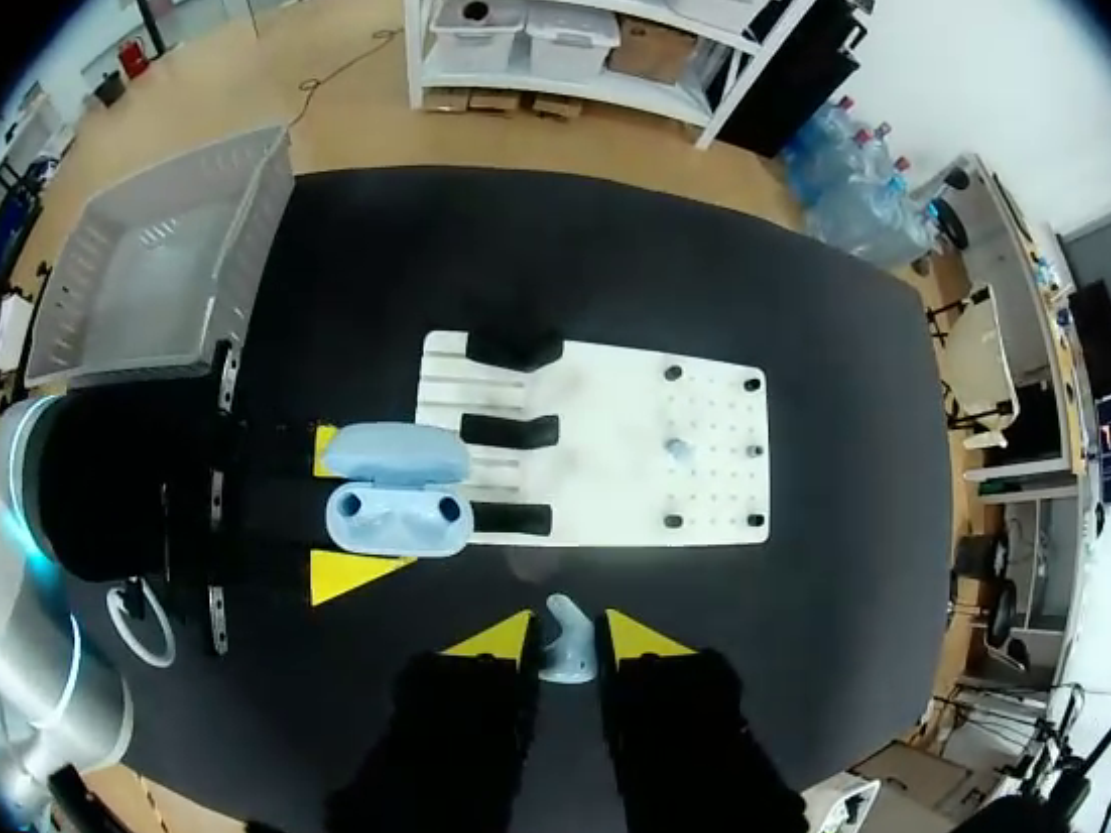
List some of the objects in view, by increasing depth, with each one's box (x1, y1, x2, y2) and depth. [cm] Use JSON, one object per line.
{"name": "white plastic board", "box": [415, 331, 770, 547], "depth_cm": 33.4}
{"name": "plastic water bottle", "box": [823, 127, 875, 190], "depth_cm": 105.5}
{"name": "cardboard box", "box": [530, 93, 583, 121], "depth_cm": 115.9}

